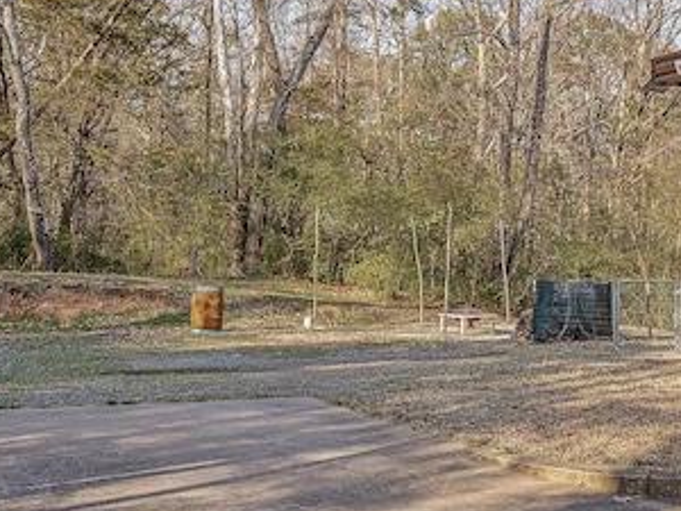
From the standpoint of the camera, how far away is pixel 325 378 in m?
12.3

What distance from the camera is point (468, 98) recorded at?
31550 millimetres

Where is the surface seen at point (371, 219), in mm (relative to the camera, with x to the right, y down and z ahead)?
(749, -869, 25061)

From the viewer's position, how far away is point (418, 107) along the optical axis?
93.6 ft

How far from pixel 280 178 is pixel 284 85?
262 centimetres

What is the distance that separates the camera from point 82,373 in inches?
502

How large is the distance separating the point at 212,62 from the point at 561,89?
35.8 feet

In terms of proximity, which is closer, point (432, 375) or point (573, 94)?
point (432, 375)

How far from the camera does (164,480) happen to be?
264 inches

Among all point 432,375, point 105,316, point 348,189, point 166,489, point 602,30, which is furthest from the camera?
point 602,30

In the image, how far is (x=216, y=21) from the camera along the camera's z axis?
87.4ft

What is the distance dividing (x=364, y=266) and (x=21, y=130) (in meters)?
8.36

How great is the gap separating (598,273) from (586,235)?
5.09 feet

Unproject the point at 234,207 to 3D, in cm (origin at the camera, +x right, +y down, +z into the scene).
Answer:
(-266, -121, 2701)

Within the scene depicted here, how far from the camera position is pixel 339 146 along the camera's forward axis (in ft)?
87.2

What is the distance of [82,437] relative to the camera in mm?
8173

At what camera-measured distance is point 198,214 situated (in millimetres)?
27419

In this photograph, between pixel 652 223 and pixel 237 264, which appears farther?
pixel 237 264

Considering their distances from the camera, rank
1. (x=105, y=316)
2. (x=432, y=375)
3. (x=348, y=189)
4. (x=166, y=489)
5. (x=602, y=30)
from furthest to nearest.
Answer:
1. (x=602, y=30)
2. (x=348, y=189)
3. (x=105, y=316)
4. (x=432, y=375)
5. (x=166, y=489)

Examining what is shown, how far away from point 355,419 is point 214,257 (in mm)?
18788

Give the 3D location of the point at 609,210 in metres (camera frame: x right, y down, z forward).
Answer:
(6.67, -1.13, 25.41)

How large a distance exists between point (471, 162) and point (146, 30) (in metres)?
9.84

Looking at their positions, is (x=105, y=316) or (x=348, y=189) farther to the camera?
(x=348, y=189)
